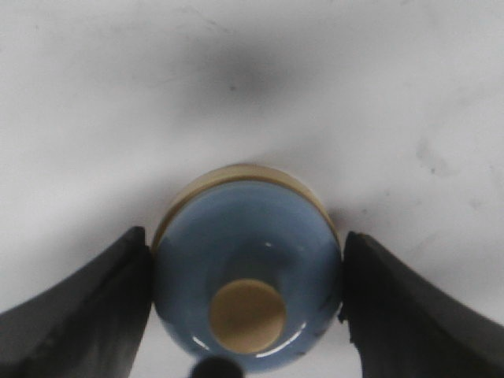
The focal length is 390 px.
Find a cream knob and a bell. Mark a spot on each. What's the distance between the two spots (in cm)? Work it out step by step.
Cream knob: pixel (248, 316), depth ≈ 9.3 cm
Bell: pixel (248, 272), depth ≈ 9.8 cm
Gap across the image ≈ 0.9 cm
Depth gap = 9.8 − 9.3 = 0.5 cm
Straight-line distance = √(gap across the image² + depth gap²) = √(0.9² + 0.5²) = 1.0 cm
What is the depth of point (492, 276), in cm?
14.0
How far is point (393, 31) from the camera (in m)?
0.126
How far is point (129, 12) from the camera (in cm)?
12.2
